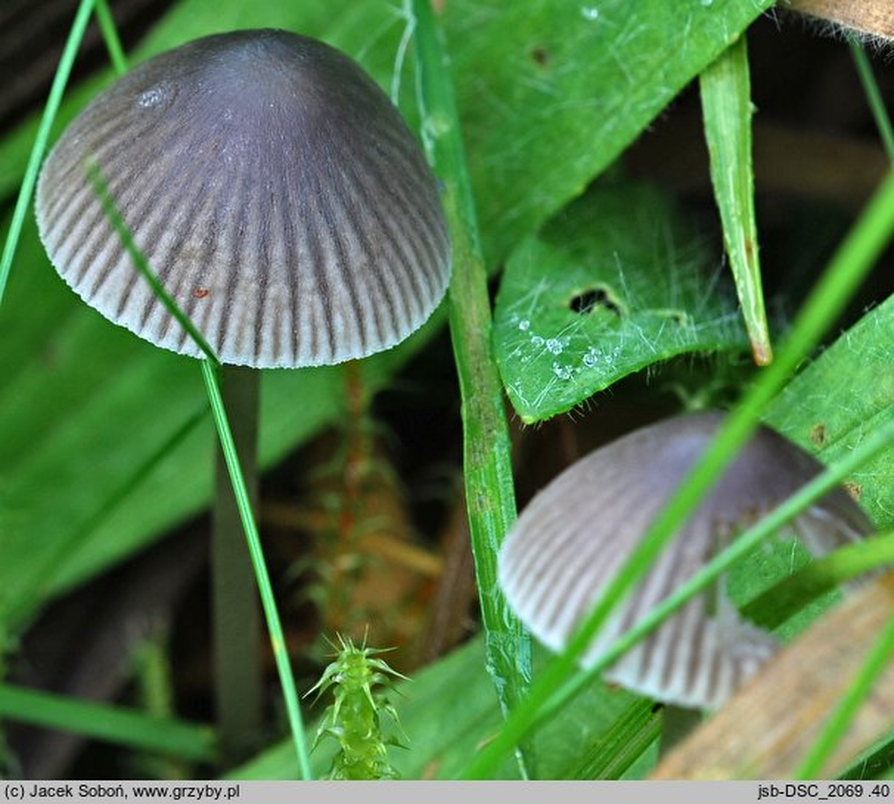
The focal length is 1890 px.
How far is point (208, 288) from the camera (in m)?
0.103
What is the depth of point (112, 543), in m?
0.137
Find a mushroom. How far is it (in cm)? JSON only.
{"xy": [250, 230], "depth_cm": 10.3}
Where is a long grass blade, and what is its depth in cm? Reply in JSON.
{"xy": [233, 471], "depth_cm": 10.3}
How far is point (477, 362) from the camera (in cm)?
11.5
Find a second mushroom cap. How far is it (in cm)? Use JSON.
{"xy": [614, 527], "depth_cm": 9.0}
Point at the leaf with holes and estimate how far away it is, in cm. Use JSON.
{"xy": [604, 301], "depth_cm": 12.3}
